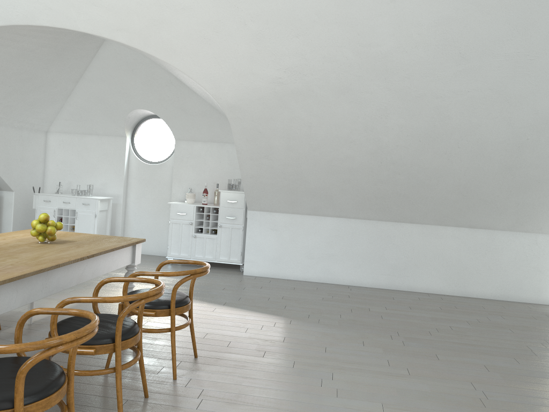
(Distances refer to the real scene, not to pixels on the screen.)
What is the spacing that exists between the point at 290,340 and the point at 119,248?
5.41 ft

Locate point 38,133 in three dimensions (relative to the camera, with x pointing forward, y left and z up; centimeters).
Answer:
(758, 376, 92)

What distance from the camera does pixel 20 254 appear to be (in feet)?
9.50

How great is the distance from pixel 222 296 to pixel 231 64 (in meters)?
2.55

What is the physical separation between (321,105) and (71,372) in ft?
11.4

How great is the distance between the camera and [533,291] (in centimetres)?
616

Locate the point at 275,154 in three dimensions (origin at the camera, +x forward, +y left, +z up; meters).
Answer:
(5.55, -0.01, 0.43)

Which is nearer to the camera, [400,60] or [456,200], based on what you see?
[400,60]

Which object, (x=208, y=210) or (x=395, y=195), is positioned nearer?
(x=395, y=195)

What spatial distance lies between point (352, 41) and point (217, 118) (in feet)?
10.7

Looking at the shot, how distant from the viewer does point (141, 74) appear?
6619 mm

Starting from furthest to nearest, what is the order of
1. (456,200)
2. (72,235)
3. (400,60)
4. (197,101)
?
(197,101), (456,200), (400,60), (72,235)

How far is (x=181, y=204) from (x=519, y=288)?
4.74 m

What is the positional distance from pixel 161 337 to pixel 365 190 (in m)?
3.10

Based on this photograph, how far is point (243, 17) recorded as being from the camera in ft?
13.4

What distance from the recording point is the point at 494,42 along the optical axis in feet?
13.0

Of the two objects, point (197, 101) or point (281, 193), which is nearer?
point (281, 193)

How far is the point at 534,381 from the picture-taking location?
354cm

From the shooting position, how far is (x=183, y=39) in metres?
4.37

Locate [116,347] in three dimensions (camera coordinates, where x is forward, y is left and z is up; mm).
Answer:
(2470, 823, -811)

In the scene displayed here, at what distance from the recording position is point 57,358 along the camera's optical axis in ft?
11.0

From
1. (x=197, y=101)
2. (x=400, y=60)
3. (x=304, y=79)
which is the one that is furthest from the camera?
(x=197, y=101)

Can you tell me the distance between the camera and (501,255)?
6.20m
